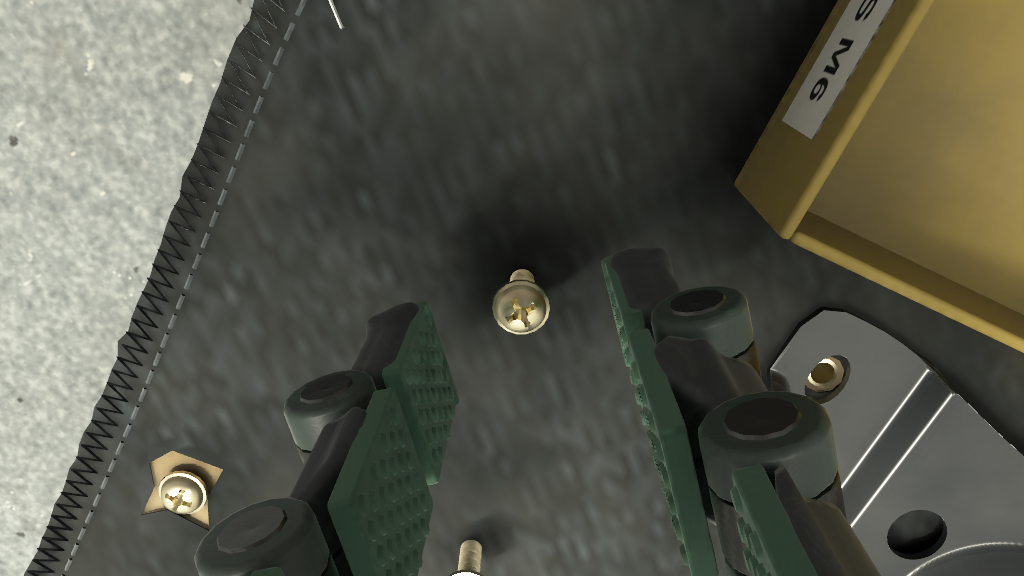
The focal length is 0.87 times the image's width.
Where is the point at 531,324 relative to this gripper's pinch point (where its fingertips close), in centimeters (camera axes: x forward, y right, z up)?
(2.7, 0.1, 0.8)

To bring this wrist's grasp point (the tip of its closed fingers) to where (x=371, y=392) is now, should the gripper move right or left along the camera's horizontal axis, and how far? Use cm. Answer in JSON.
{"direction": "left", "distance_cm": 2.7}

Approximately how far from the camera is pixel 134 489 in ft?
0.790

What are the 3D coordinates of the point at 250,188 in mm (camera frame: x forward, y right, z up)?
(209, -61, 23)

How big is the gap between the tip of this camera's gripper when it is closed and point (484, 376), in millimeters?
58

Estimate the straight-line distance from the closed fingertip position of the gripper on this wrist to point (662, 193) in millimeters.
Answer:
64

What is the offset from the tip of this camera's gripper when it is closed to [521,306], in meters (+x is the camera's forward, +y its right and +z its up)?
(0.025, -0.001, 0.012)

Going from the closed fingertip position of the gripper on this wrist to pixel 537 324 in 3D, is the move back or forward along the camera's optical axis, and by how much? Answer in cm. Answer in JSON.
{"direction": "forward", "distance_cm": 2.8}

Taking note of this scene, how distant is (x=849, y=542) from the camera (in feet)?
0.318

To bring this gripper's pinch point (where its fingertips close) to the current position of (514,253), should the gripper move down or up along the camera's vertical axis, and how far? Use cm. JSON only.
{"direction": "up", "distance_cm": 2.5}

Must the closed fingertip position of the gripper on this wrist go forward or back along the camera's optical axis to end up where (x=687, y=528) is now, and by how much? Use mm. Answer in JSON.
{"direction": "back", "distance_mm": 51}

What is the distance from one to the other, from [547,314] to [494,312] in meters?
0.012

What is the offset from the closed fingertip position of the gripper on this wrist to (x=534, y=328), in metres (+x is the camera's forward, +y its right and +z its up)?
(0.029, 0.002, 0.007)

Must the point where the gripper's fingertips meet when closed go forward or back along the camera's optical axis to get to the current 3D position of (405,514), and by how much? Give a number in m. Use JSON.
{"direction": "back", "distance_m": 0.031}

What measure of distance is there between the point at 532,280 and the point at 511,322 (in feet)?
0.060

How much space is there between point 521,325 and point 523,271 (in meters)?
0.021

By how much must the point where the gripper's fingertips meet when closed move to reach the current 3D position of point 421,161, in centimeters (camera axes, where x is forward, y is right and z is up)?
(3.8, -2.4, 4.6)

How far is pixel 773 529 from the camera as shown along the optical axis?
3.59 inches

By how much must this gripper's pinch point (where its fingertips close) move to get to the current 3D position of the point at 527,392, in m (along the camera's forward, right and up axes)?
(0.058, 0.001, -0.010)

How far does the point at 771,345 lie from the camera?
0.727 ft
